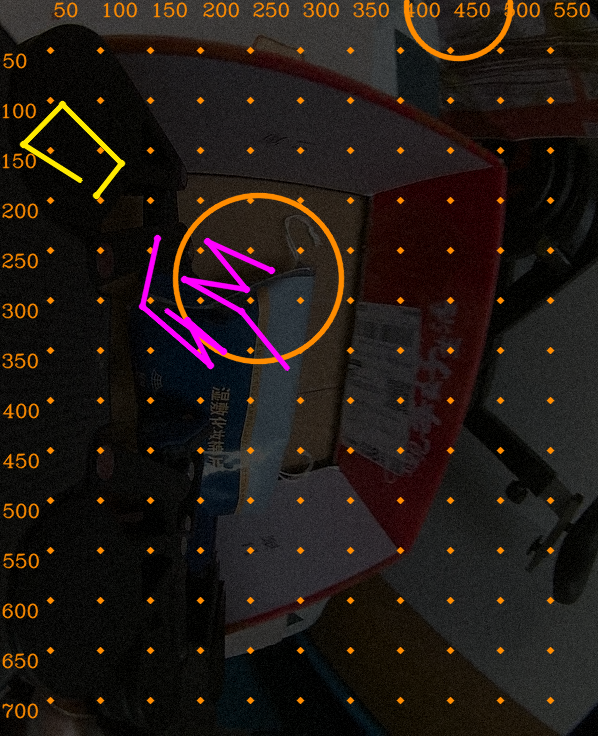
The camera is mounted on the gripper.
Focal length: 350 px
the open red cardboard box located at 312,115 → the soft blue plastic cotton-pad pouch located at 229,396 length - 12.7 centimeters.
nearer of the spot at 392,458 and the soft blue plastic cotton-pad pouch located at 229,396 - The soft blue plastic cotton-pad pouch located at 229,396.
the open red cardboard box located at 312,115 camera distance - 11.6 centimeters.
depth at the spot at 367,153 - 15.7 centimeters.
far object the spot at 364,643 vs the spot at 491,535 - The spot at 491,535.
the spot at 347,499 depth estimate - 29.1 centimeters.
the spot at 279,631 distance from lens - 45.6 centimeters.
